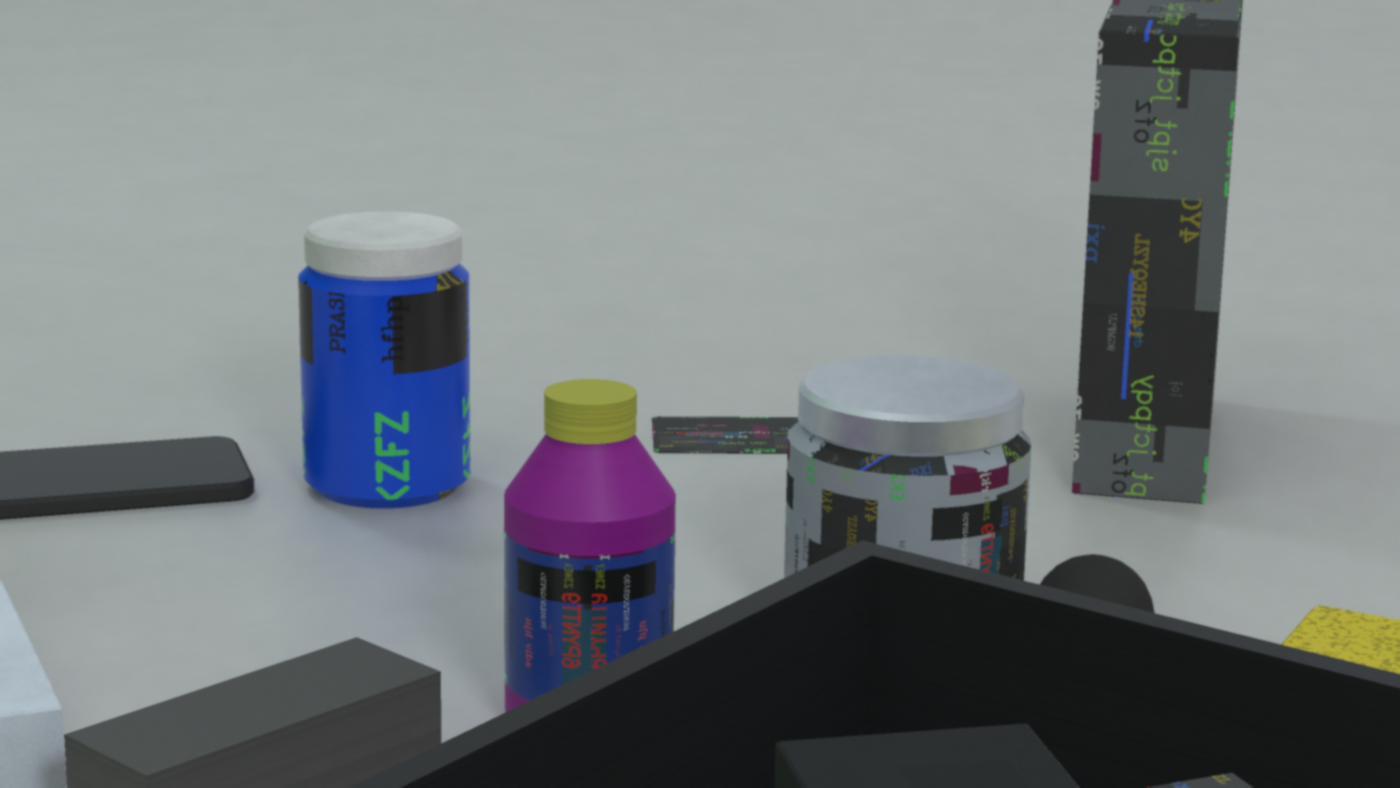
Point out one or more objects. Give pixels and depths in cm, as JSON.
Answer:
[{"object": "jar", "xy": [384, 359], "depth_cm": 107.5}, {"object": "card", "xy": [721, 434], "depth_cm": 120.4}]

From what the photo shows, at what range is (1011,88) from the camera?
2.107 meters

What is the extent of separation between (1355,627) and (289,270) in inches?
29.76

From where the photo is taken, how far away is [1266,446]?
47.37 inches

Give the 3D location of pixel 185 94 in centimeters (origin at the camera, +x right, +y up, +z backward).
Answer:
(-38.9, 22.7, -201.9)

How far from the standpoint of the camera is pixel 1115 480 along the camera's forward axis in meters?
1.127

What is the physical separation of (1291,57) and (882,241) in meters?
0.826

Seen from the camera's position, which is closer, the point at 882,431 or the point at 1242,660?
the point at 1242,660

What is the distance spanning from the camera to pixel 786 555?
952 mm

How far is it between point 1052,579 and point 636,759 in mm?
232

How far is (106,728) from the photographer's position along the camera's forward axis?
2.575 ft

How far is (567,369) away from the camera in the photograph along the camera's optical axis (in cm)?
130.6

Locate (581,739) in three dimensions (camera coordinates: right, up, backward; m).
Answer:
(-0.032, -0.094, -0.723)

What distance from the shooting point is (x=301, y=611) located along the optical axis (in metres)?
0.986

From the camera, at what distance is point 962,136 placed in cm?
190.9

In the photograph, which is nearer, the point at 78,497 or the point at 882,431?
the point at 882,431

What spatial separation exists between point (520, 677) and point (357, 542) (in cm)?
20.6

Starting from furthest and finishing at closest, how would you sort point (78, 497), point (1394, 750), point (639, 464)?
point (78, 497), point (639, 464), point (1394, 750)
